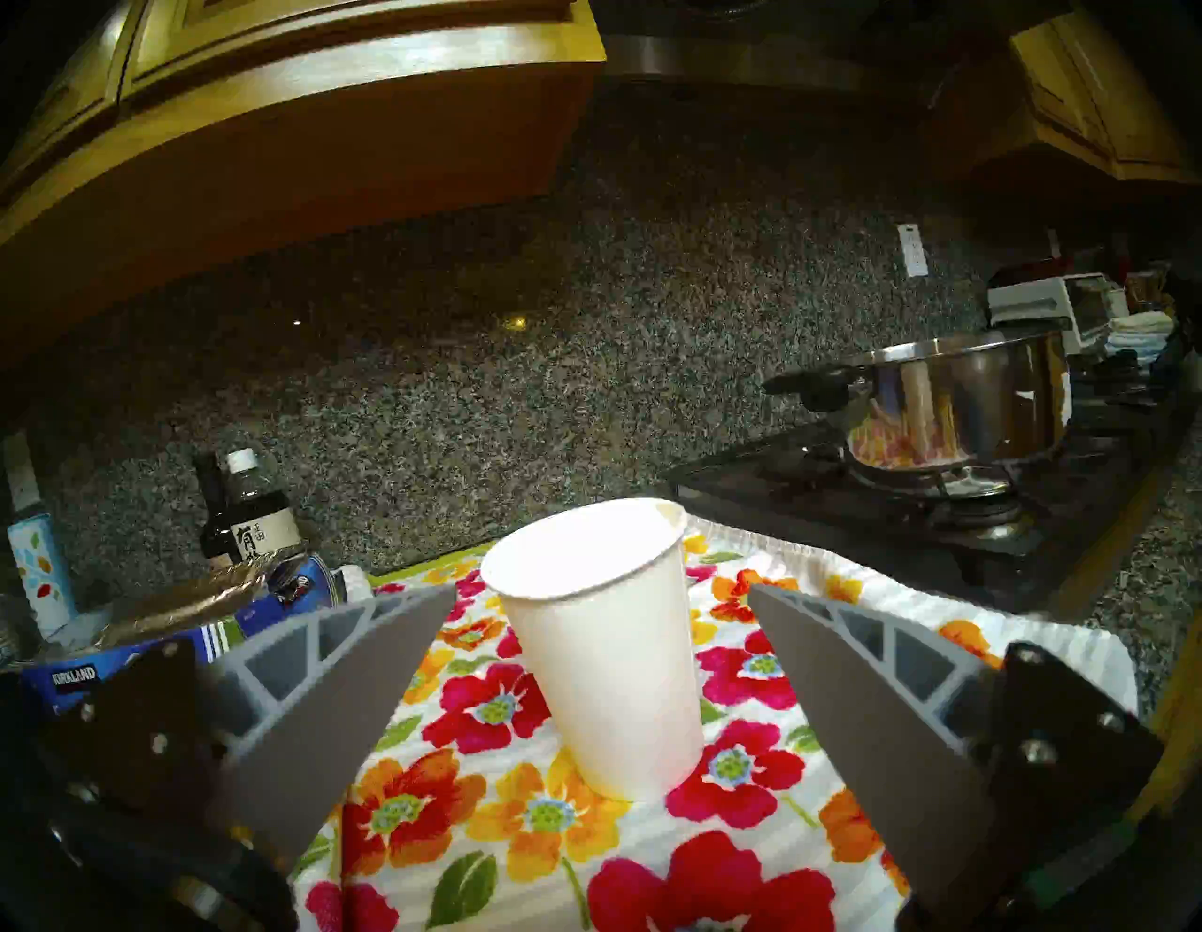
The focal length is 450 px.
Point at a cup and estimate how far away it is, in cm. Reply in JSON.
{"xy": [601, 642], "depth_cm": 14.8}
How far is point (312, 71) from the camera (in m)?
0.294
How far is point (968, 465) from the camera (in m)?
0.291
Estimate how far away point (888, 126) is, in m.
0.821
